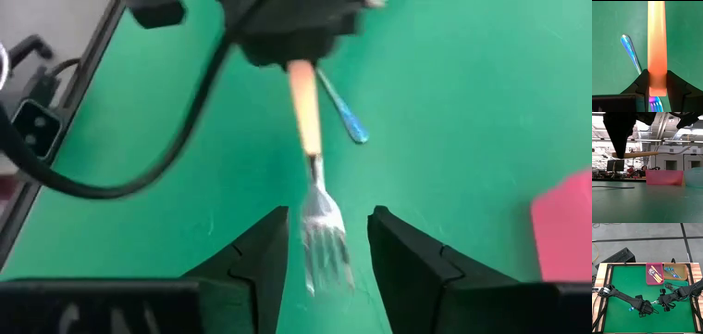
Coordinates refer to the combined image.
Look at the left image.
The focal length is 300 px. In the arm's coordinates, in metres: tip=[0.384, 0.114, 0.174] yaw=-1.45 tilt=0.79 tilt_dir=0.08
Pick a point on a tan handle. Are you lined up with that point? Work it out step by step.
Tan handle: pixel (310, 147)
Going straight down, the gripper lands at: (305, 272)
Gap right in the picture ~ -0.001 m
Gap up in the picture ~ 0.076 m
Picture right, in the arm's axes = (cos(yaw), sin(yaw)) = (cos(-1.45), sin(-1.45)) = (0.121, -0.993)
Picture up, in the arm's axes = (-sin(yaw), cos(yaw)) = (0.993, 0.121)
Move = gap right * picture right + gap up * picture up = -0.001 * (0.121, -0.993) + 0.076 * (0.993, 0.121) = (0.075, 0.010) m
Target = tip + move = (0.384, 0.114) + (0.075, 0.010) = (0.459, 0.124) m
Distance to move = sqrt(0.075**2 + 0.010**2) = 0.076 m
Lined up (within 0.02 m)? 0.076 >= 0.02, so no
